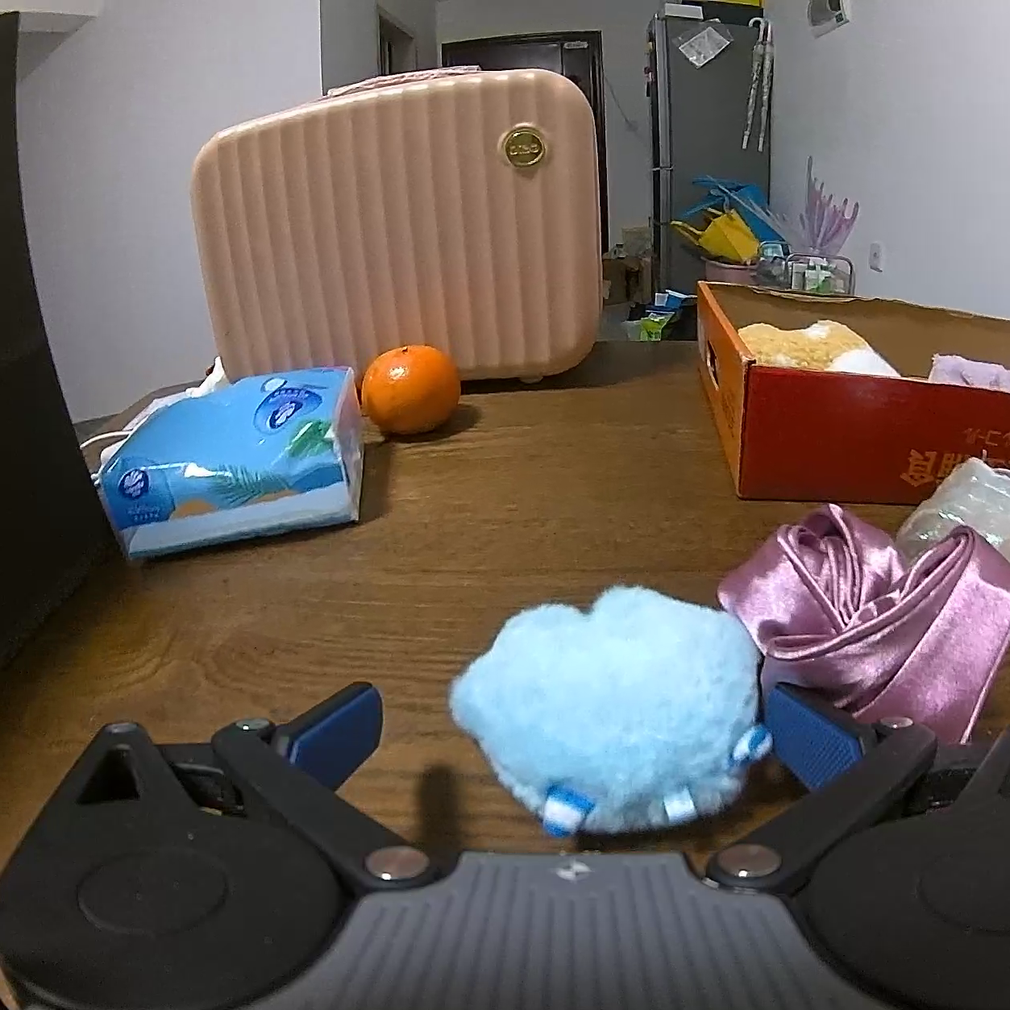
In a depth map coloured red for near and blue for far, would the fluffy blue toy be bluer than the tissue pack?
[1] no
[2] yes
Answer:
1
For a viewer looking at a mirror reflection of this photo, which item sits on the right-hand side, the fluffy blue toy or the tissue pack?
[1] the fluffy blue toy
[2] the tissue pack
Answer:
2
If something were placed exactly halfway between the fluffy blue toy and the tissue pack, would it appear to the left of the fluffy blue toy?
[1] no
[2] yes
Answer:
2
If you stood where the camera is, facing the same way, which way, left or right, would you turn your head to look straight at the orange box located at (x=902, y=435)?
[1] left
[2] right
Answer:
2
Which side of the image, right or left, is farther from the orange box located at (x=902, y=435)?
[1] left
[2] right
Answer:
1
